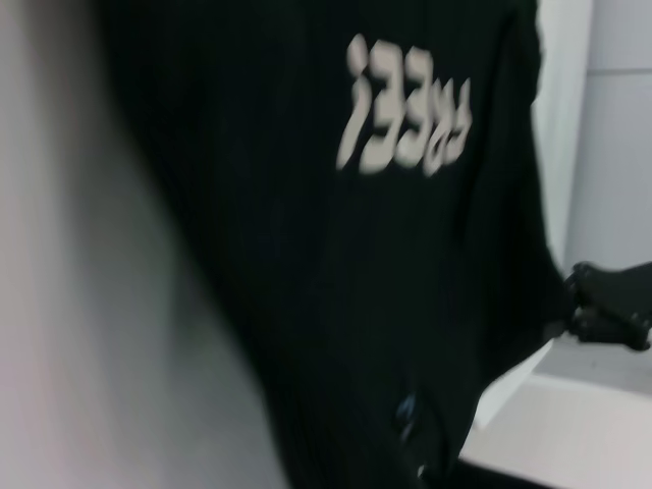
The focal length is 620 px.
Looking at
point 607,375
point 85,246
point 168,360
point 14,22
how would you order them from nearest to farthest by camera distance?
point 14,22
point 85,246
point 168,360
point 607,375

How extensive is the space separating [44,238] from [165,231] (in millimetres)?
38

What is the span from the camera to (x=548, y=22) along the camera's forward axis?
60.2 cm

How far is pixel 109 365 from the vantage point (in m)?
0.164

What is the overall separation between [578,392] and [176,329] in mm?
793

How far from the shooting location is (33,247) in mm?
140

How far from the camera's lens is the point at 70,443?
155 millimetres

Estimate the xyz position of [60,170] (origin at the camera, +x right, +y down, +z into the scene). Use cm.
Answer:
(-6.0, -1.8, 14.4)

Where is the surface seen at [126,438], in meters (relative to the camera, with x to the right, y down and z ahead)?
(-0.053, 0.052, 0.172)

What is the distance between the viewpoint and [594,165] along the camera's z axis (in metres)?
0.882

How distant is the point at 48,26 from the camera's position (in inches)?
5.43

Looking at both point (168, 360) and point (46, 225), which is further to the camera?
point (168, 360)

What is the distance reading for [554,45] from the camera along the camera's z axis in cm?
64.1

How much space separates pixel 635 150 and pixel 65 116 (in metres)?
0.869

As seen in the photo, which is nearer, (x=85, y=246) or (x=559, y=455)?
(x=85, y=246)

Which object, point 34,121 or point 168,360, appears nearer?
point 34,121

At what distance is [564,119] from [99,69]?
27.77 inches

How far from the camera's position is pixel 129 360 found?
170mm

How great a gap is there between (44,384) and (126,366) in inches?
1.00

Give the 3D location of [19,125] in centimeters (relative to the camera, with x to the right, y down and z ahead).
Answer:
(-6.4, -2.6, 13.4)

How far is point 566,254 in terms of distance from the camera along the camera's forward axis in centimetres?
92.2

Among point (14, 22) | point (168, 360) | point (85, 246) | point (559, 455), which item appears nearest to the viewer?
point (14, 22)

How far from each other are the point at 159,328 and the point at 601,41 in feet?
2.817
